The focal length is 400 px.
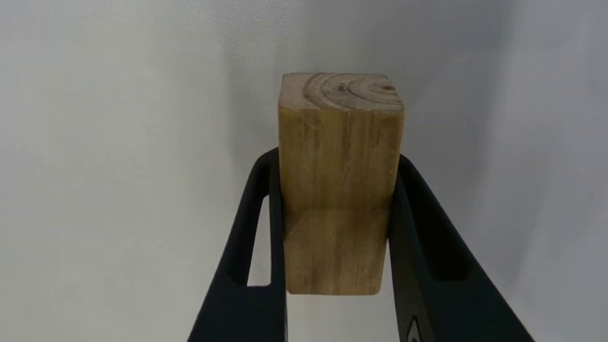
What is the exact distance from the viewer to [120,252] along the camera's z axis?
16.7cm

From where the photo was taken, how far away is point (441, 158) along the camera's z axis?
13.7 centimetres

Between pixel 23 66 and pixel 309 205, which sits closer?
pixel 309 205

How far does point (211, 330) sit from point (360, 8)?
96 millimetres

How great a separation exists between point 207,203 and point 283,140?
2.68 inches

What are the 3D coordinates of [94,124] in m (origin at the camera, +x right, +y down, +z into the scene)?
(-0.074, -0.016, 0.141)

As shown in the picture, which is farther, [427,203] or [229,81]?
[229,81]

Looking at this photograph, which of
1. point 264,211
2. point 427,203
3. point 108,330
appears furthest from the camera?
point 108,330

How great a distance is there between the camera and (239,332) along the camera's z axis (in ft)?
0.217

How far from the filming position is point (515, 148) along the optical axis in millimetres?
133

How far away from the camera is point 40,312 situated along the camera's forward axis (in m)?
0.189

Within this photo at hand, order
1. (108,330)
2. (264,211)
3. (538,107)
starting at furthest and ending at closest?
(108,330) > (264,211) > (538,107)

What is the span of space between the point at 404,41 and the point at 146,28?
80 millimetres

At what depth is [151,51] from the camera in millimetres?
127

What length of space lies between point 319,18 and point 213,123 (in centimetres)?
5.0

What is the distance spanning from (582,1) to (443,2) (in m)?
0.039

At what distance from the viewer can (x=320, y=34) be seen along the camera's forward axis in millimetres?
121

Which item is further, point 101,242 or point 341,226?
point 101,242

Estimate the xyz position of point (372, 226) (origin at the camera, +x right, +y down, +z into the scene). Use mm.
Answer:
(18, 15, 107)

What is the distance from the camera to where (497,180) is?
139mm

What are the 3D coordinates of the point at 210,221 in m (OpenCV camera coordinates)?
(-0.037, 0.020, 0.156)

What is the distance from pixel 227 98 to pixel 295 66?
2.5 cm

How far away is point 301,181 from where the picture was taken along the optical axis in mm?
101
